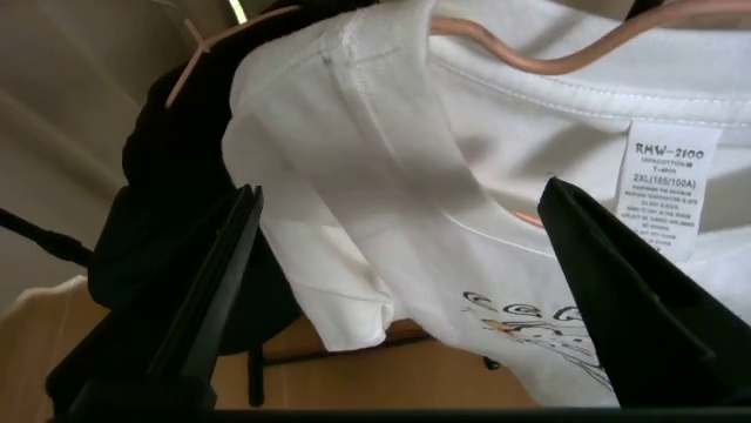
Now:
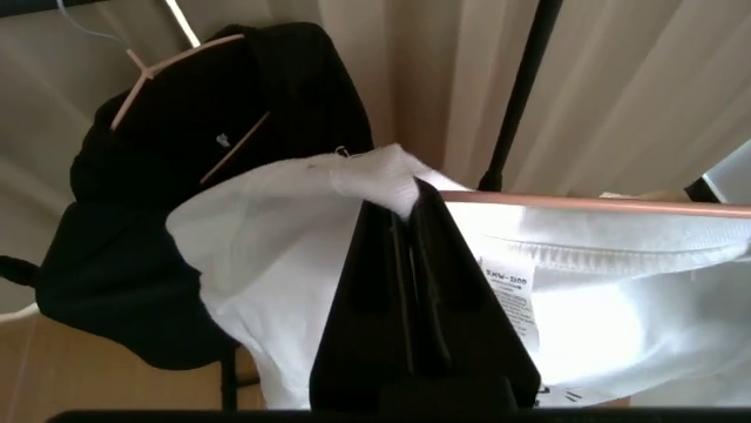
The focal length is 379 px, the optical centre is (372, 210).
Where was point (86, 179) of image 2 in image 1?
[138, 161]
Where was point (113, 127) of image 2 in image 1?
[167, 104]
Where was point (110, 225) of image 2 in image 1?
[162, 210]
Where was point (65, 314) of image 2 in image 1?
[114, 301]
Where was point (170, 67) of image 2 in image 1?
[225, 39]
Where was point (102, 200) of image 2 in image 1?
[154, 184]
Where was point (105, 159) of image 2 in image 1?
[158, 139]
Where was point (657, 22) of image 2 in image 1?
out of view
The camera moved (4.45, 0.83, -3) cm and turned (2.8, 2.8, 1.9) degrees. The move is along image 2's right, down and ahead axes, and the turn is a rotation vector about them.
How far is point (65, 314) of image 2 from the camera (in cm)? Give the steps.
In image 1: (114, 301)
Lens distortion: too large to triangulate
Depth ≈ 36.0 cm
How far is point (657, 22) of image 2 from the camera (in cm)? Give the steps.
In image 1: out of view, so can't triangulate
Depth ≈ 60.5 cm
